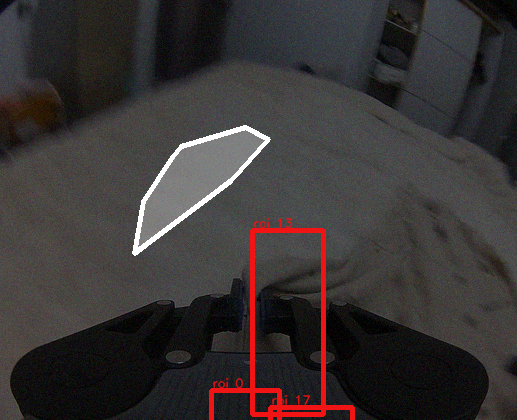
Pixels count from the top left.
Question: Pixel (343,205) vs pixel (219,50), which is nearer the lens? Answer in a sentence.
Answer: Comparing pixel (343,205) with pixel (219,50), the nearer to the camera is pixel (343,205).

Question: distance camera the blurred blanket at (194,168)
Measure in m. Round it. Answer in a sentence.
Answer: The picture puts the blurred blanket at (194,168) at a depth of 0.38 metres.

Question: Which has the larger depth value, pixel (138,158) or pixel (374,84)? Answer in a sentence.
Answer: Measured from the camera, the farther of pixel (138,158) and pixel (374,84) is pixel (374,84).

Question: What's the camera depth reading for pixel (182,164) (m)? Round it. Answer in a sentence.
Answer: From where the picture was taken, pixel (182,164) is about 0.39 metres away.

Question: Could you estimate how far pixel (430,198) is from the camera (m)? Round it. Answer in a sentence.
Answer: In this image, the depth of pixel (430,198) is roughly 0.43 metres.

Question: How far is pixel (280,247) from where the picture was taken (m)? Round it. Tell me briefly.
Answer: Looking through the camera, pixel (280,247) is about 0.28 metres away.

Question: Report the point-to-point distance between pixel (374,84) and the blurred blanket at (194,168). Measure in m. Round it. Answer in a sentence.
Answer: Between pixel (374,84) and the blurred blanket at (194,168), the distance is 1.98 metres.

